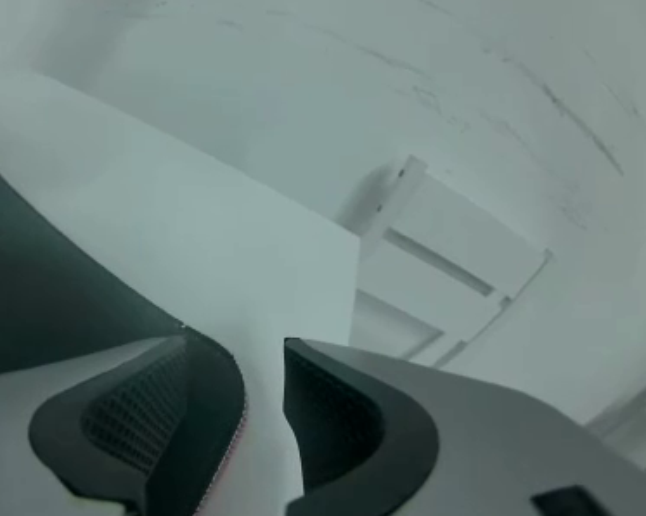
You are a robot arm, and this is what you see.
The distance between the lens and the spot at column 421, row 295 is fifty-two centimetres.
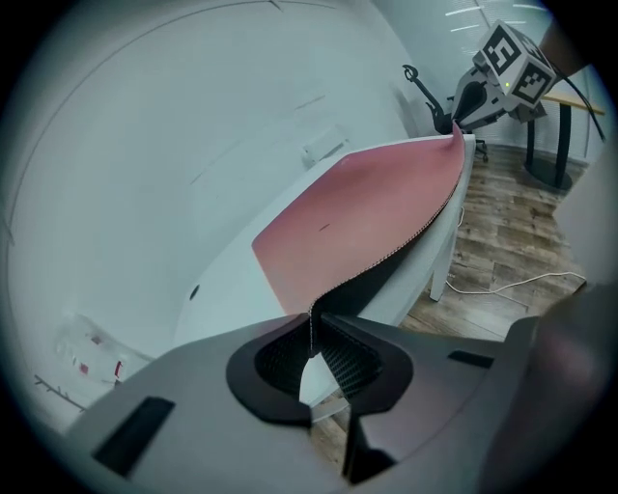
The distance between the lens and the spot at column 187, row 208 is fifty-three centimetres.
